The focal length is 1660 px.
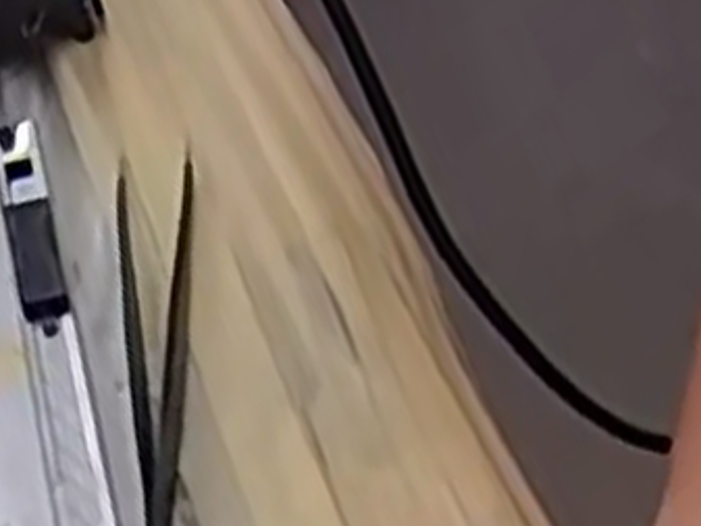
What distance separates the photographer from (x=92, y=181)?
1.181 ft

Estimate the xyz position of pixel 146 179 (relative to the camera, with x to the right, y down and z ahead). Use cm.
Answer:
(-4.4, -1.8, 35.8)

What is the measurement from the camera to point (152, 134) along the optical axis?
370mm

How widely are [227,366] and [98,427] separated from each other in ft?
0.089

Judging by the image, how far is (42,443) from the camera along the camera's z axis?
310 mm

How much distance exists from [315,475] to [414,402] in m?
0.029

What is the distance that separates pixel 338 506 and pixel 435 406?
0.108 feet

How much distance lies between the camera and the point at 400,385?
1.071 feet

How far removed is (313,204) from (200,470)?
0.071 metres

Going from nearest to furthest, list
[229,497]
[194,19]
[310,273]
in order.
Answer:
[229,497] < [310,273] < [194,19]

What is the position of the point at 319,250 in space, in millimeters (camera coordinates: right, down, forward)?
(-6, -3, 342)

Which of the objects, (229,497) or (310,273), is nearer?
(229,497)

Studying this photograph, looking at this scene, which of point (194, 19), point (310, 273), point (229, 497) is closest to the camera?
point (229, 497)

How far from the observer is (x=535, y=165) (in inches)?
90.90

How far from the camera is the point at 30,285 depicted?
336 millimetres

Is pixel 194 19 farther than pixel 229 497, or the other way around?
pixel 194 19

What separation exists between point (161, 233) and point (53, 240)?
0.91 inches

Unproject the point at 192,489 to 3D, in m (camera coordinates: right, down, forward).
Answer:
(-0.029, 0.041, 0.304)

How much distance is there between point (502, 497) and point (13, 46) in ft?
0.560

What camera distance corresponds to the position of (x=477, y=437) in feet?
1.044

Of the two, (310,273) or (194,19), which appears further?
(194,19)

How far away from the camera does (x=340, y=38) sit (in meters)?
0.453

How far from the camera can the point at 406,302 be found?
34.4 centimetres
